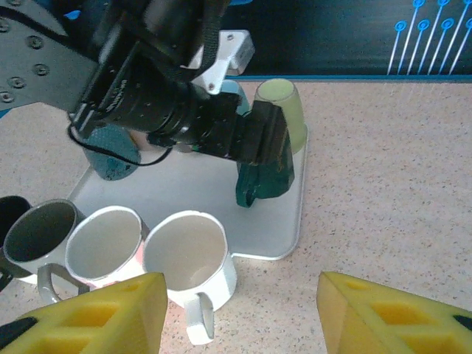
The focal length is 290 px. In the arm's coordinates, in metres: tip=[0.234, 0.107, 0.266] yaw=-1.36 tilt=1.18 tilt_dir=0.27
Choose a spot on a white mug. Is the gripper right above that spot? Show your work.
White mug: at (186, 248)
Going straight down, the gripper lands: below the image
Gap right in the image ≈ -0.092 m
Gap up in the image ≈ 0.124 m
Image right, in the arm's axes = (cos(yaw), sin(yaw)) = (cos(-1.36), sin(-1.36)) = (0.209, -0.978)
Image up, in the arm's axes = (-sin(yaw), cos(yaw)) = (0.978, 0.209)
Move = gap right × image right + gap up × image up = -0.092 × (0.209, -0.978) + 0.124 × (0.978, 0.209) = (0.102, 0.116) m
New position = tip + move = (0.234, 0.107) + (0.102, 0.116) = (0.336, 0.223) m
Distance to move = √(0.102² + 0.116²) = 0.154 m
Lined up (within 0.02 m)? 0.154 ≥ 0.02, so no
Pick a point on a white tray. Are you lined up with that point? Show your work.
White tray: at (194, 181)
Going straight down, the gripper lands: below the image
Gap right in the image ≈ -0.111 m
Gap up in the image ≈ 0.272 m
Image right, in the arm's axes = (cos(yaw), sin(yaw)) = (cos(-1.36), sin(-1.36)) = (0.209, -0.978)
Image up, in the arm's axes = (-sin(yaw), cos(yaw)) = (0.978, 0.209)
Move = gap right × image right + gap up × image up = -0.111 × (0.209, -0.978) + 0.272 × (0.978, 0.209) = (0.243, 0.165) m
New position = tip + move = (0.234, 0.107) + (0.243, 0.165) = (0.477, 0.272) m
Distance to move = √(0.243² + 0.165²) = 0.294 m
Lined up (within 0.02 m)? 0.294 ≥ 0.02, so no
